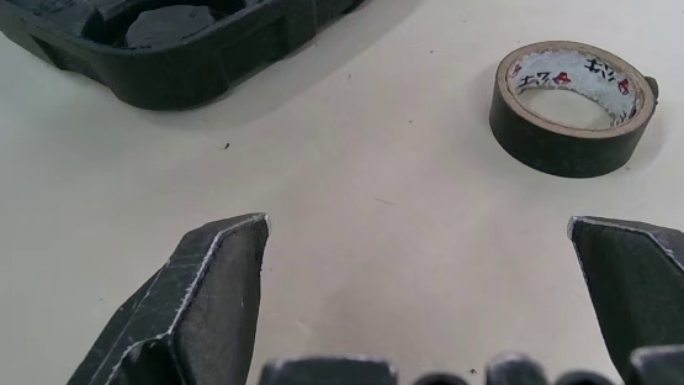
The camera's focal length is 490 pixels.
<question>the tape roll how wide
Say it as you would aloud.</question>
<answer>five centimetres</answer>
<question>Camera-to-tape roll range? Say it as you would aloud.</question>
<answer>fifteen centimetres</answer>
